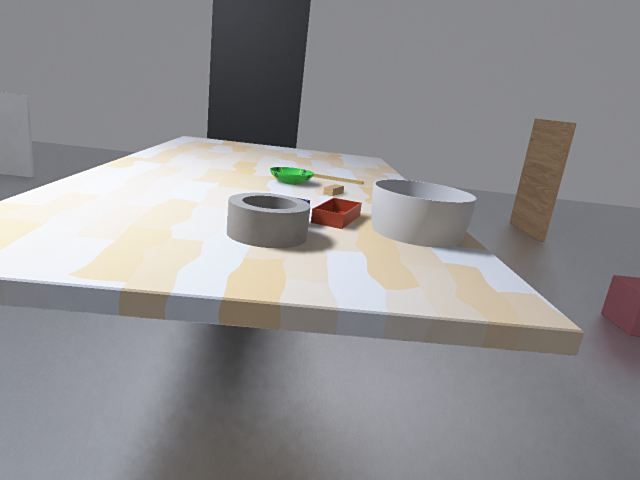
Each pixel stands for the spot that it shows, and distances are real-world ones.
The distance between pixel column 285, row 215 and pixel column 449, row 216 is 24.6cm.
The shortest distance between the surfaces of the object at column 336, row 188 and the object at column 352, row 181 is 13.3cm.
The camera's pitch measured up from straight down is 73 degrees.
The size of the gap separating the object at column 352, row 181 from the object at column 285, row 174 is 7.6cm.
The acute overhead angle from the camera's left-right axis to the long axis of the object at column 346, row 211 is 70 degrees.
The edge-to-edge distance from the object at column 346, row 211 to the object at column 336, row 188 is 12.5cm.
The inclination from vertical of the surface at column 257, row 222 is 0 degrees.
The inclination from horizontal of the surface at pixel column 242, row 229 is 90 degrees.
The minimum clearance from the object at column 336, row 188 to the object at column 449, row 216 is 17.8cm.
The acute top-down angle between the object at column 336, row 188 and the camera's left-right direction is 62 degrees.
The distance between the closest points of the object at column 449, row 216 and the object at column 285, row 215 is 11.8cm.
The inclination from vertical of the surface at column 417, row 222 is 6 degrees.
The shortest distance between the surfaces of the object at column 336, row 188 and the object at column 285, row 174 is 5.7cm.
